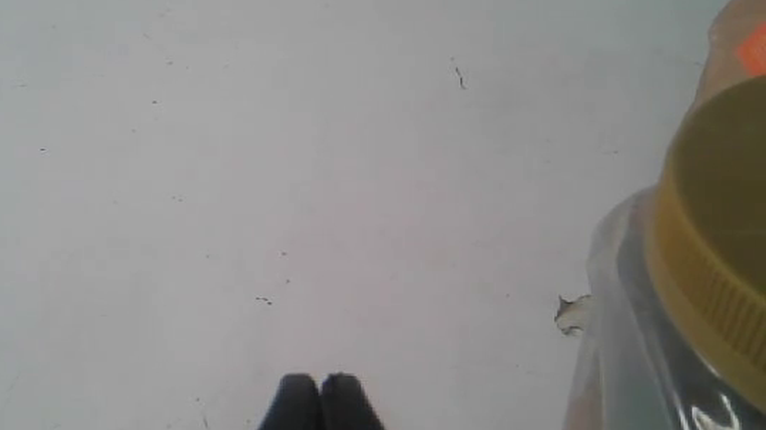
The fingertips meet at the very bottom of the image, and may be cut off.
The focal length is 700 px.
<question>The small pale scrap, left or right of the fingertips, and how much? Answer in cm.</question>
<answer>Right by 11.1 centimeters.</answer>
<question>The small pale scrap: still ahead of the fingertips after they advance 40 centimeters in the direction they face?</question>
<answer>No.</answer>
